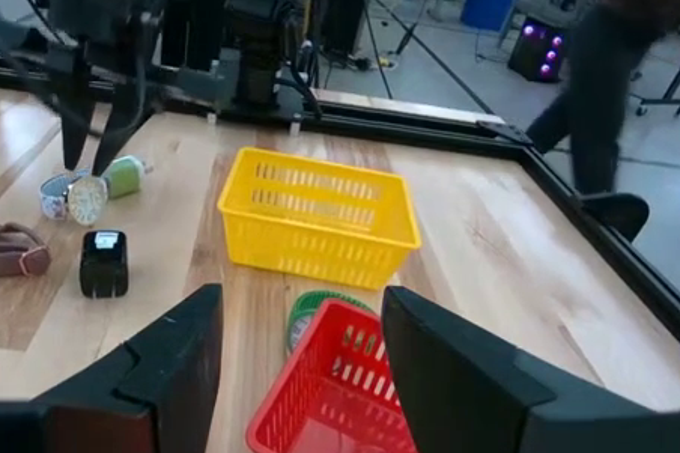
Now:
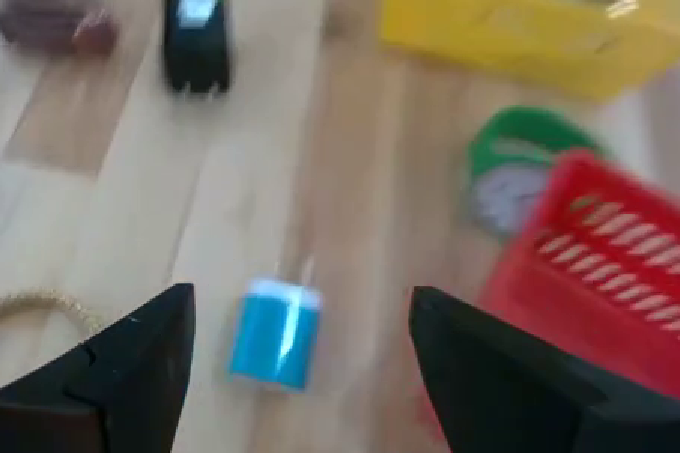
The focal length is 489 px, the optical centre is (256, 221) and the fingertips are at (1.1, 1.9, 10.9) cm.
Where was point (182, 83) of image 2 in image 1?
[91, 288]
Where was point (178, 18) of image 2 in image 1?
[92, 246]
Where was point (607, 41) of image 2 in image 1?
[357, 250]
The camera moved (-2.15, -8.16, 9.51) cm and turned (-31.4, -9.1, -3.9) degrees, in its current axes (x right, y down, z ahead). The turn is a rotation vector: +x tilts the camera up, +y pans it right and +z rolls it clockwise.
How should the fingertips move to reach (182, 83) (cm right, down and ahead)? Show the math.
Same point in image 1: (91, 288)
Lens distortion: small
With the camera's turn undone = (91, 288) rotated by (31.4, 9.1, 3.9) degrees = (171, 0)
Shift in y = 0 - 83 = -83 px
Pixels from centre = 0 - 221 = -221 px
Depth = (focal length · move down - pixels from centre · move ahead) / shift = (489 · (-8.16) - (-221) · 9.51) / (-83) = (-3990.24 - (-2101.71)) / (-83) = -1888.53 / (-83) = 22.8 cm
Right of the camera = (x - centre x) · depth / focal length = (182 - 256) · 22.8 / 489 = -3.5 cm
Down from the camera = (y - centre y) · depth / focal length = (83 - 221) · 22.8 / 489 = -6.4 cm
From the fingertips = (right, down, depth) - fingertips = (-3.5, -6.4, 22.8) - (1.1, 1.9, 10.9) = (-4.6, -8.3, 11.9) cm
Would closing now pinch that exact spot? no
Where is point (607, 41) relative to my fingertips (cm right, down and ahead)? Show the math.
Same point in image 1: (357, 250)
Lens distortion: small
With the camera's turn undone = (357, 250) rotated by (31.4, 9.1, 3.9) degrees = (470, -34)
Shift in x = 470 - 607 = -137 px
Pixels from centre = 470 - 256 = 214 px
Depth = (focal length · move right - pixels from centre · move ahead) / shift = (489 · (-2.15) - 214 · 9.51) / (-137) = (-1051.35 - 2035.14) / (-137) = -3086.49 / (-137) = 22.5 cm
Right of the camera ≈ 16.3 cm
Down from the camera ≈ -8.4 cm
From the fingertips = (right, down, depth) - fingertips = (16.3, -8.4, 22.5) - (1.1, 1.9, 10.9) = (15.2, -10.3, 11.6) cm
Would closing now pinch that exact spot? no
